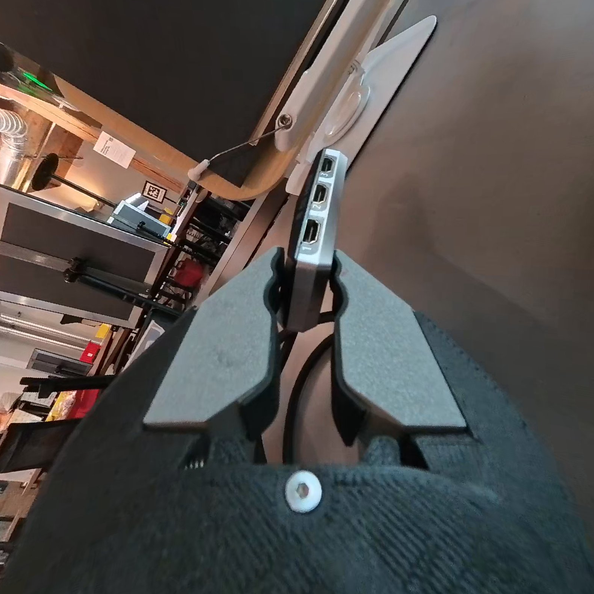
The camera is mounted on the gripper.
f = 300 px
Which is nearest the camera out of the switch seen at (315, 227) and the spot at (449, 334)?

The switch seen at (315, 227), it seems.

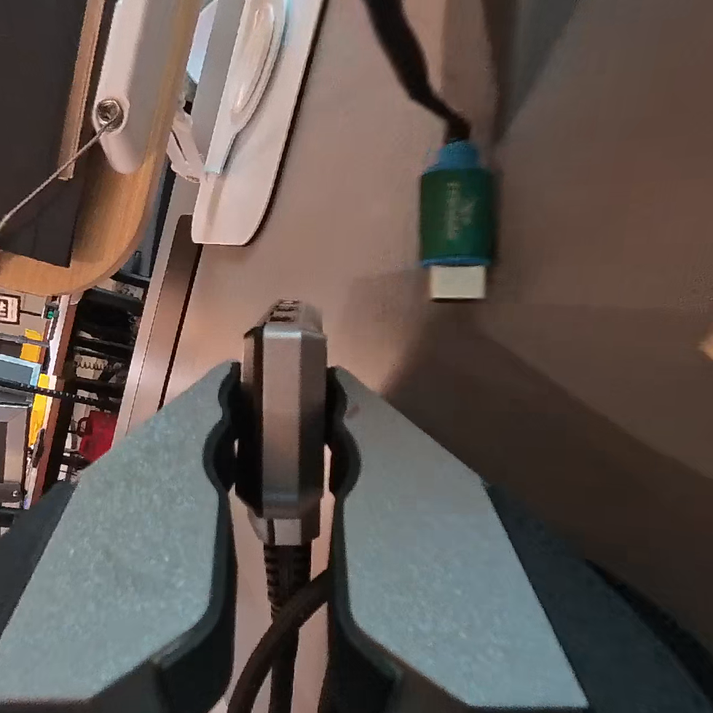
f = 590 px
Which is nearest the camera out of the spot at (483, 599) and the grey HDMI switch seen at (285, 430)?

The spot at (483, 599), it seems.

